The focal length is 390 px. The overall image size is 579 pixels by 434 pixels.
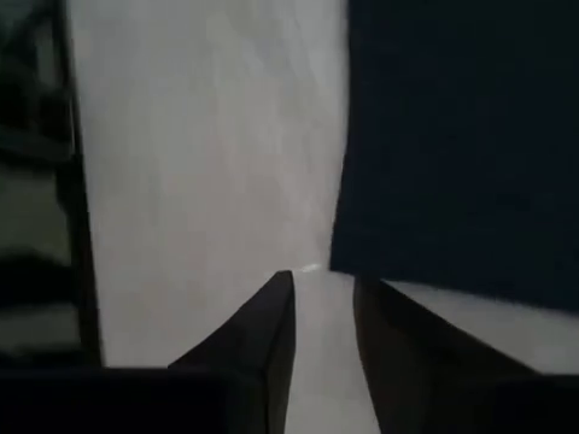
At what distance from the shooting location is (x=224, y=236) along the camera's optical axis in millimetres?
180

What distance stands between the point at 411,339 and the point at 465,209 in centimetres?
9.2

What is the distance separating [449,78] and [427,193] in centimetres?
4.7

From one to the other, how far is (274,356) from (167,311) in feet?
0.446

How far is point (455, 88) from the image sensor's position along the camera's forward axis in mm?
152

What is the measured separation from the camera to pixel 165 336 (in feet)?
0.595

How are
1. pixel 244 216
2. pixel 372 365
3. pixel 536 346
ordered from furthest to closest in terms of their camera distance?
1. pixel 244 216
2. pixel 536 346
3. pixel 372 365

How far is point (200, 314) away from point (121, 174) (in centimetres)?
9.0

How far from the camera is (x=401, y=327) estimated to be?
0.235 ft

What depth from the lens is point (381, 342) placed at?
0.252 ft

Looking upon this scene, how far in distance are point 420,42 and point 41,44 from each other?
22.3 cm

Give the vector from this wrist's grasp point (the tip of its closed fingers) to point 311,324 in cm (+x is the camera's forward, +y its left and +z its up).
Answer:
(4.8, 0.1, -2.4)

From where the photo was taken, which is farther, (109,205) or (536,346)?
(109,205)

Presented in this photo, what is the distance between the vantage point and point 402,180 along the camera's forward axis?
6.06 inches

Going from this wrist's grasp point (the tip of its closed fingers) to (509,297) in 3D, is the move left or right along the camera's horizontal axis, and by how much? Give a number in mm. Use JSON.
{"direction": "right", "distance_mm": 66}

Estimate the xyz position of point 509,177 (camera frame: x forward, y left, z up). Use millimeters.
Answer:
(140, -79, 14)

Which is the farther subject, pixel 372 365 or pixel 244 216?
pixel 244 216

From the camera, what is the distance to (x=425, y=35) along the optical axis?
6.32 inches

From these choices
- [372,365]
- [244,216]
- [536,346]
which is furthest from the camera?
[244,216]

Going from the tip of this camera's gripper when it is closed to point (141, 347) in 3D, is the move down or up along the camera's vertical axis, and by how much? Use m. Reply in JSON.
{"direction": "down", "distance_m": 0.043}

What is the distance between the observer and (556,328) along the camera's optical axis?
127mm

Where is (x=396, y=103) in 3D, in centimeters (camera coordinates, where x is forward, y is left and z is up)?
(16.0, -4.4, 4.7)

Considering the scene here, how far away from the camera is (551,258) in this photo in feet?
0.430

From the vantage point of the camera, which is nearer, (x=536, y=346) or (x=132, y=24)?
(x=536, y=346)

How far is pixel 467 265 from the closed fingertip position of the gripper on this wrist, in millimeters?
62

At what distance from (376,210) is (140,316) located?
4.84 inches

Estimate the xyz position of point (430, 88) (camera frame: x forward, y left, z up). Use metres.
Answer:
(0.156, -0.056, 0.051)
